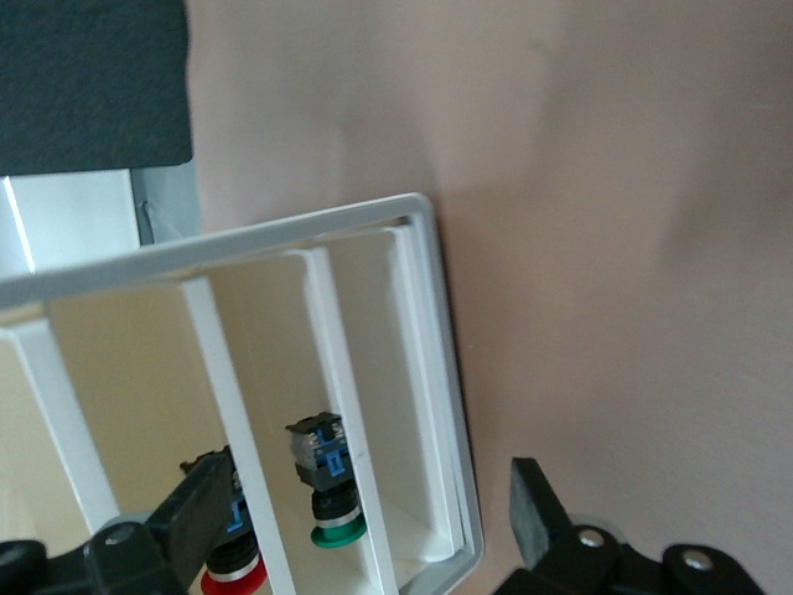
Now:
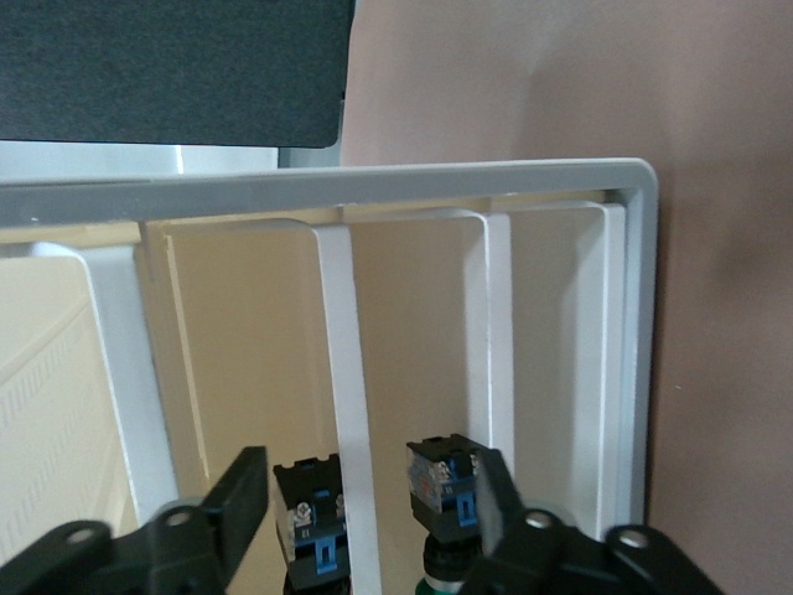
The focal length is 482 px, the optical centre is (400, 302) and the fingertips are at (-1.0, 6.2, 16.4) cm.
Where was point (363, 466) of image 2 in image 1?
[248, 445]
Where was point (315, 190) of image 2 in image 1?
[175, 257]
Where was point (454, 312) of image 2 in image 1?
[302, 321]
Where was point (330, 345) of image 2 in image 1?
[207, 362]
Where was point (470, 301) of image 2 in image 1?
[311, 311]
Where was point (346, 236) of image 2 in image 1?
[206, 283]
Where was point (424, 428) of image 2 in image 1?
[296, 412]
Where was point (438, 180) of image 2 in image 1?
[266, 234]
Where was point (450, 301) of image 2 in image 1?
[298, 313]
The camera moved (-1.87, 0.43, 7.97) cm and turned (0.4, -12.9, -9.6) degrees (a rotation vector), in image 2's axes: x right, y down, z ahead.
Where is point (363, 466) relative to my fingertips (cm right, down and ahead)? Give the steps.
Same point in image 1: (248, 445)
Lens distortion: small
Without the rotation = (248, 445) rotated by (-0.4, 12.9, 9.6) degrees = (340, 424)
Parallax in y = 424 − 466 = -42 px
Pixels from centre = 424 − 302 = 122 px
Depth = (focal length × move down − pixels from centre × move ahead) / parallax = (482 × 0.43 − 122 × 7.97) / (-42) = (207.26 − 972.34) / (-42) = -765.08 / (-42) = 18.2 cm
Right of the camera = (x − centre x) × depth / focal length = (363 − 400) × 18.2 / 482 = -1.4 cm
Down from the camera = (y − centre y) × depth / focal length = (466 − 302) × 18.2 / 482 = 6.2 cm
From the fingertips = (right, down, depth) − fingertips = (-1.4, 6.2, 18.2) − (-1.0, 6.2, 16.4) = (-0.4, 0.0, 1.8) cm
Between the fingers? no
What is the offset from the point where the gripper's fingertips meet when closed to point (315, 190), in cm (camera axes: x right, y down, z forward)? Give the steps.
Same point in image 1: (175, 257)
Lens distortion: small
Without the rotation = (175, 257) rotated by (-0.4, 12.9, 9.6) degrees = (305, 238)
Parallax in y = 238 − 190 = 48 px
Pixels from centre = 238 − 302 = -64 px
Depth = (focal length × move down − pixels from centre × move ahead) / parallax = (482 × 0.43 − (-64) × 7.97) / 48 = (207.26 − (-510.08)) / 48 = 717.34 / 48 = 14.9 cm
Right of the camera = (x − centre x) × depth / focal length = (315 − 400) × 14.9 / 482 = -2.6 cm
Down from the camera = (y − centre y) × depth / focal length = (190 − 302) × 14.9 / 482 = -3.5 cm
From the fingertips = (right, down, depth) − fingertips = (-2.6, -3.5, 14.9) − (-1.0, 6.2, 16.4) = (-1.6, -9.7, -1.5) cm
Between the fingers? no
